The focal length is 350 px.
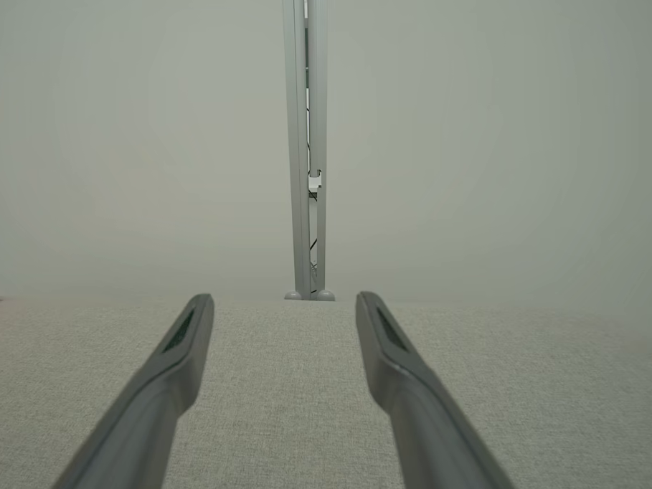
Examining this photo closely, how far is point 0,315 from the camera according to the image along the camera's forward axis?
0.418 metres

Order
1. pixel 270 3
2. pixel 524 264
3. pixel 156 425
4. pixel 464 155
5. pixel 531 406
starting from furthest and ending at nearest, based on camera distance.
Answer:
1. pixel 524 264
2. pixel 464 155
3. pixel 270 3
4. pixel 531 406
5. pixel 156 425

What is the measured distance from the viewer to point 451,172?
0.685 m

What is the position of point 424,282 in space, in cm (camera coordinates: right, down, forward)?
(20.2, 8.0, 76.9)

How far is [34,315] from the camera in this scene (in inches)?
16.61

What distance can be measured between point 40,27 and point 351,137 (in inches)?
24.39

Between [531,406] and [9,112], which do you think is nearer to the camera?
[531,406]

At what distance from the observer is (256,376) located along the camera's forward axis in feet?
1.032

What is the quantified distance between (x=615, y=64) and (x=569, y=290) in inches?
16.24

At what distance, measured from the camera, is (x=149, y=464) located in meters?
0.060

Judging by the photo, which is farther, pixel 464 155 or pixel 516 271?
pixel 516 271

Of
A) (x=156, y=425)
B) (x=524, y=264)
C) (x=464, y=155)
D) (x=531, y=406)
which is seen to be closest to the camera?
(x=156, y=425)

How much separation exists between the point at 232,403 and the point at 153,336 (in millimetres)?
146

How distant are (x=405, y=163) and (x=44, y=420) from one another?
0.635 metres

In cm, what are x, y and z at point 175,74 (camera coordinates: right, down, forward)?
(-27.4, -31.3, 62.1)

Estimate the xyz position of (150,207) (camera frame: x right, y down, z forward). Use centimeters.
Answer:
(-36.7, -7.7, 71.2)

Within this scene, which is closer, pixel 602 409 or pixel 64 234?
pixel 602 409

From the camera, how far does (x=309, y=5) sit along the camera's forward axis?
1.909ft

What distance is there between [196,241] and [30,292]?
473 mm

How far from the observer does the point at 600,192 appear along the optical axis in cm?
69.0

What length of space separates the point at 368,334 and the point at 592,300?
855 millimetres

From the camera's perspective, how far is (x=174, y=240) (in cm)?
73.7

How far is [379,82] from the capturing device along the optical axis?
2.073 ft
